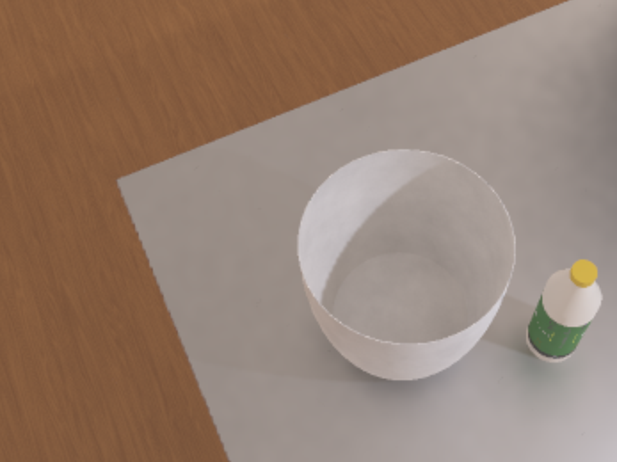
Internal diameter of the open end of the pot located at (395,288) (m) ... 0.252
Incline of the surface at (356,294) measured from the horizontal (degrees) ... 0
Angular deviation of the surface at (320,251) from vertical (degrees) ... 9
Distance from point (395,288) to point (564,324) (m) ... 0.260
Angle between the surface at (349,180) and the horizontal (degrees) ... 89
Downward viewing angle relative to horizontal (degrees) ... 62
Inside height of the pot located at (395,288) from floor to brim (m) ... 0.222
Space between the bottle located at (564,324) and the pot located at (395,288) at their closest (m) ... 0.050
